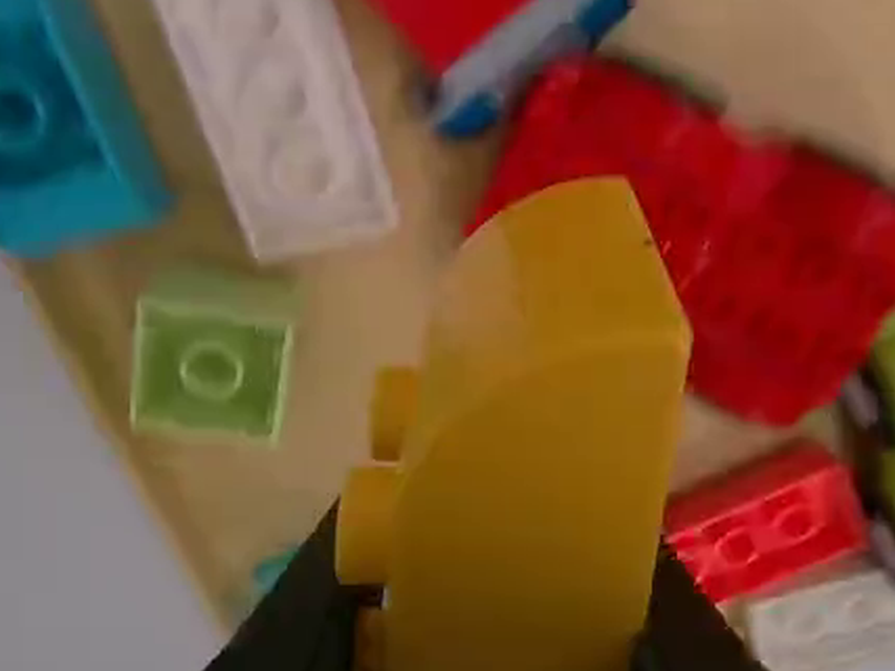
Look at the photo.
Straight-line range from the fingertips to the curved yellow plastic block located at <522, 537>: 3.4 cm.
